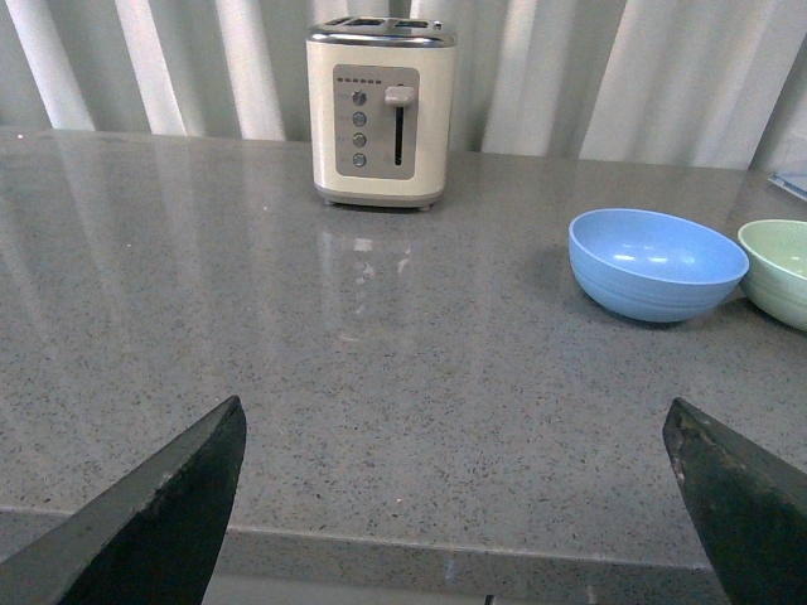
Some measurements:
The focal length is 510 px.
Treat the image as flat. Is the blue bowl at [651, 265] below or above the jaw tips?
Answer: Above
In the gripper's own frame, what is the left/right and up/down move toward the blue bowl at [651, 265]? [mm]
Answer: Right: 217 mm, then down: 123 mm
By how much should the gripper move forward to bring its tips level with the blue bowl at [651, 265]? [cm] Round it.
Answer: Around 34 cm
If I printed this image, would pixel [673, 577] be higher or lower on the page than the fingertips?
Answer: Lower
